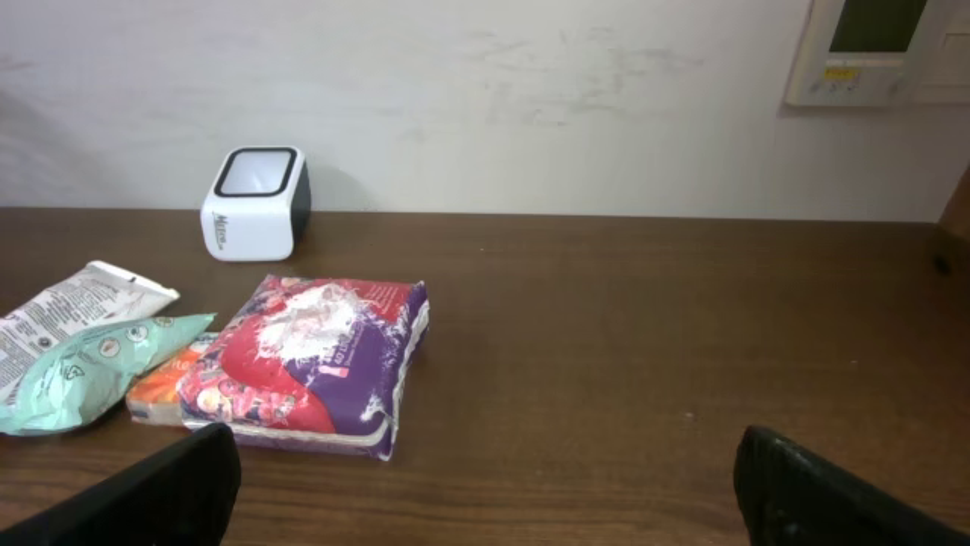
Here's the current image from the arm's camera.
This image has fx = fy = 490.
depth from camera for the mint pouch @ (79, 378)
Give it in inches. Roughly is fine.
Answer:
11
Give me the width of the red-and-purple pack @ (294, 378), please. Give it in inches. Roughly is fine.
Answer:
5
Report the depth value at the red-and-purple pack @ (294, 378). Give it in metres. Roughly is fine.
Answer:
0.27
